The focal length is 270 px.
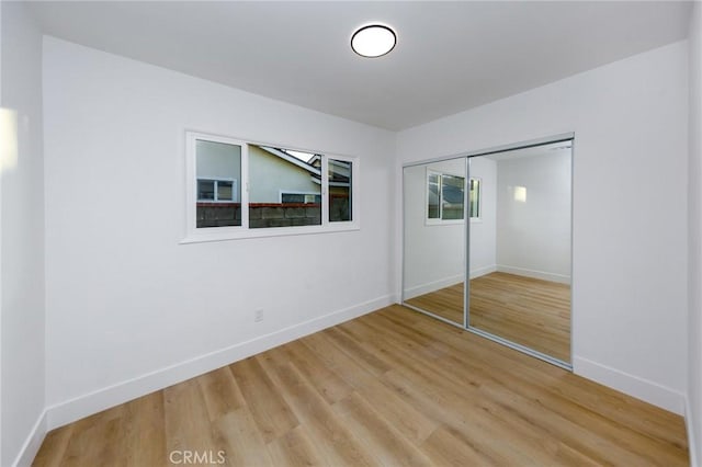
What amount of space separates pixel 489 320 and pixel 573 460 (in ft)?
5.85

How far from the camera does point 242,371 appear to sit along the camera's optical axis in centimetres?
229

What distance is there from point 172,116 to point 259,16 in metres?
1.09

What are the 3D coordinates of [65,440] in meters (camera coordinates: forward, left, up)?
(1.60, 1.72, -1.24)

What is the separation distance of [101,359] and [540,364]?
11.4 ft

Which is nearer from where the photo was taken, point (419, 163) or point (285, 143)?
point (285, 143)

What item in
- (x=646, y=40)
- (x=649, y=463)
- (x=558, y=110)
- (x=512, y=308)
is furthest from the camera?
(x=512, y=308)

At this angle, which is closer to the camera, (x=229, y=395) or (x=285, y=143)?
(x=229, y=395)

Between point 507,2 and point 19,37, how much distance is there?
2.58 metres

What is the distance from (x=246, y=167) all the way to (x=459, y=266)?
111 inches

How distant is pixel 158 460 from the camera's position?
145 centimetres

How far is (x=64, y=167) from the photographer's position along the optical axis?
1.71 metres

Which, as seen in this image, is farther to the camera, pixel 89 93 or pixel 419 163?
pixel 419 163

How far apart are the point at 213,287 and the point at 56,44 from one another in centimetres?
191

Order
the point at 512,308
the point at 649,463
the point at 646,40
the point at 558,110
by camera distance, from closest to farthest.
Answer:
the point at 649,463 → the point at 646,40 → the point at 558,110 → the point at 512,308

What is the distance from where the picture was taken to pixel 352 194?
3.37m

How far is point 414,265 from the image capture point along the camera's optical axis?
3.89 meters

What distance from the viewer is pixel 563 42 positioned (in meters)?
1.76

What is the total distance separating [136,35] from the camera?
1.68m

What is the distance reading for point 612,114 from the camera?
2002 mm

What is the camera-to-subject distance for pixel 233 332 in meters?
2.44

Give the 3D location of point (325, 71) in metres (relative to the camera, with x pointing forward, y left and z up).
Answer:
(2.13, 0.21, 1.30)

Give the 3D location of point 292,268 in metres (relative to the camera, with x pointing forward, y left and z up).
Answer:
(2.82, 0.62, -0.37)
